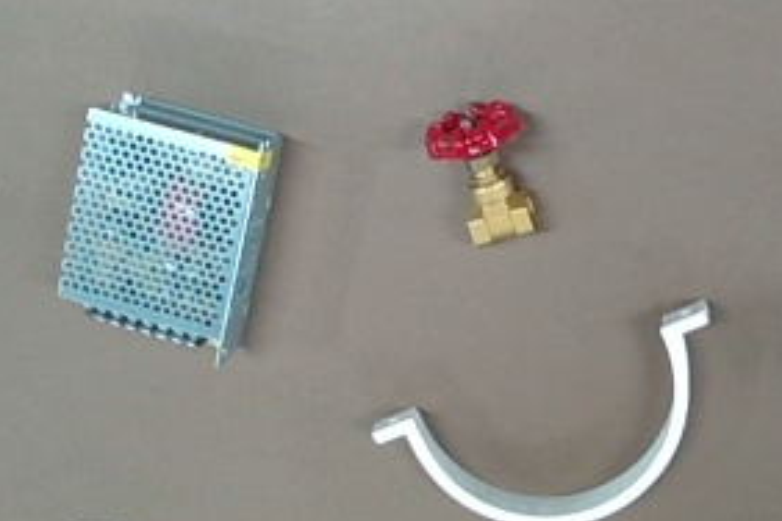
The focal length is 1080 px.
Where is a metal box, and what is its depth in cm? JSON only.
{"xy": [176, 187], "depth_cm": 58.0}
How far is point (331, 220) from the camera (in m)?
0.609
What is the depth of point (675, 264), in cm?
58.9
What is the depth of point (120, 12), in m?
0.605
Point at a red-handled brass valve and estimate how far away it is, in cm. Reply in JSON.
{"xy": [500, 209], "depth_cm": 57.2}
